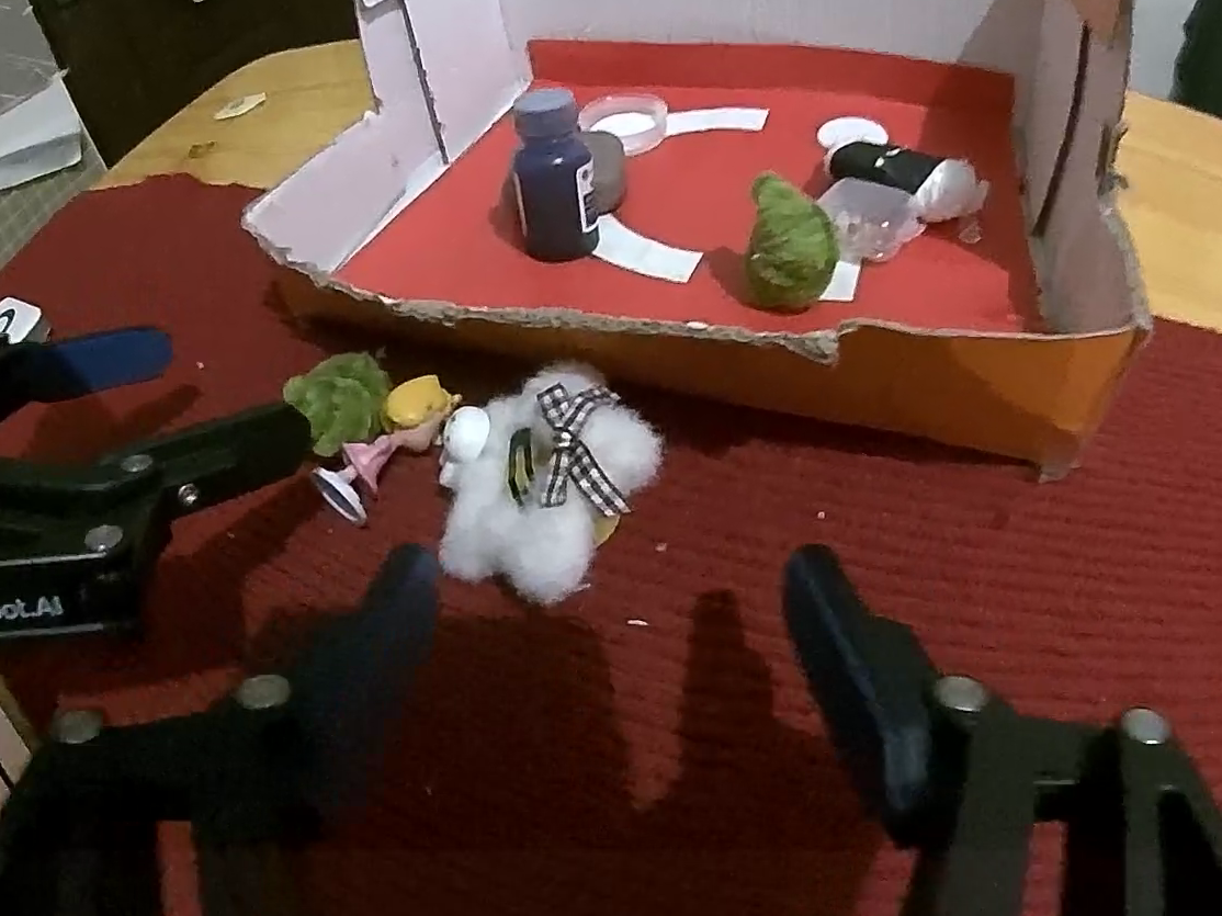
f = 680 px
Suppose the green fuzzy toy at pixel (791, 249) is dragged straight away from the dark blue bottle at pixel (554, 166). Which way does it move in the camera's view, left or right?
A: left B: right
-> B: right
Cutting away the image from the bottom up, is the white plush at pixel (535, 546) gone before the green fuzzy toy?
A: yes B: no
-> A: yes
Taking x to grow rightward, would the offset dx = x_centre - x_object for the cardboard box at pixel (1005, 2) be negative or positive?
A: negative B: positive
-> A: negative
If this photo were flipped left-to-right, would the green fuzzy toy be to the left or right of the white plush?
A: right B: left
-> B: left
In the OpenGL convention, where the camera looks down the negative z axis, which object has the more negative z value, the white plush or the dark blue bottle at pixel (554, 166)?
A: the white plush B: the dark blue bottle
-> B: the dark blue bottle
